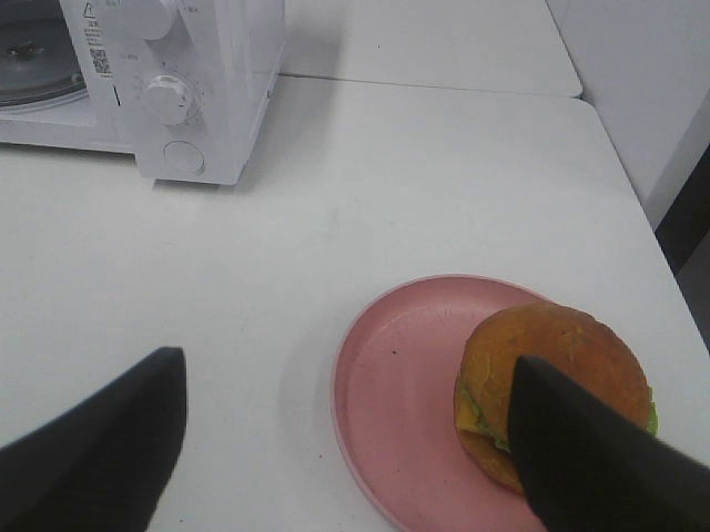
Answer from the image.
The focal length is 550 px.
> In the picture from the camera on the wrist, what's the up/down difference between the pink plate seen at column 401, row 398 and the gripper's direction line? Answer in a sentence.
In the wrist view, the vertical jog that puts the tool tip in line with the pink plate seen at column 401, row 398 is 16.2 cm down.
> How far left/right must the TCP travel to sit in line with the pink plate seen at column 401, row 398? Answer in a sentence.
Lining my fingers up with the pink plate seen at column 401, row 398 takes a sideways move of 3.6 cm to the right.
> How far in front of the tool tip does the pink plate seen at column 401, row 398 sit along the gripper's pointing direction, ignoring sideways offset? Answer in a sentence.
The approach-axis offset between the TCP and the pink plate seen at column 401, row 398 is 21.6 cm.
